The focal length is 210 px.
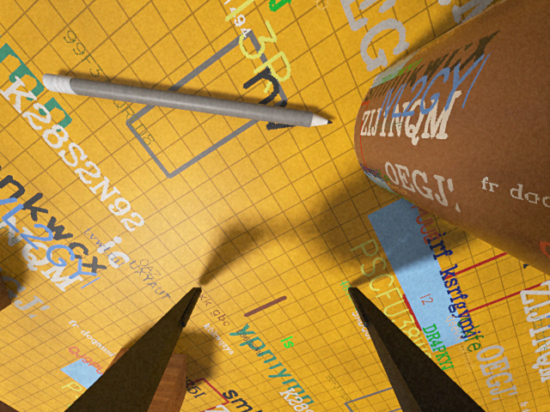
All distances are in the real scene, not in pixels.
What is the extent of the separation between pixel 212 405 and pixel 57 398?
15.3 centimetres

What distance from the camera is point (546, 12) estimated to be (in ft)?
0.120

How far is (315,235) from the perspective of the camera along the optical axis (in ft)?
0.463

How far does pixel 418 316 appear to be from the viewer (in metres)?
0.165

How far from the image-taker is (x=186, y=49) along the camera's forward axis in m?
0.105

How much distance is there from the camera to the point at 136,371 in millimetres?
94

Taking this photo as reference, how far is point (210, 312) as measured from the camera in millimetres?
165

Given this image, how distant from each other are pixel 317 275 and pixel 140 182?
135 millimetres

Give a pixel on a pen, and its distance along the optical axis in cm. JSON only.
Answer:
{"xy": [181, 100], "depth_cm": 10.6}

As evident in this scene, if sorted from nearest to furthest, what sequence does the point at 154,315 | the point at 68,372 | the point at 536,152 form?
the point at 536,152
the point at 154,315
the point at 68,372

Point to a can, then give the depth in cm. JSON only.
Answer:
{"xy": [470, 129], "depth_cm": 4.6}

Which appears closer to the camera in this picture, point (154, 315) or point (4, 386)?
point (154, 315)

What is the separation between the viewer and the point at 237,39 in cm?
10.4

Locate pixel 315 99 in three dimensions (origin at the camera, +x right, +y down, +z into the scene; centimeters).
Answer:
(2.2, -5.8, 11.3)

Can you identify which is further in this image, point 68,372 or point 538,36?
point 68,372

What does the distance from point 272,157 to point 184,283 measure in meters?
0.115

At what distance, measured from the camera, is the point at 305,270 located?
0.495 ft

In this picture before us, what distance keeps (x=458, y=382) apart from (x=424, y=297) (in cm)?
11.6

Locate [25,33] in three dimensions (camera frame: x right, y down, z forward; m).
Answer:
(-0.125, -0.087, 0.103)
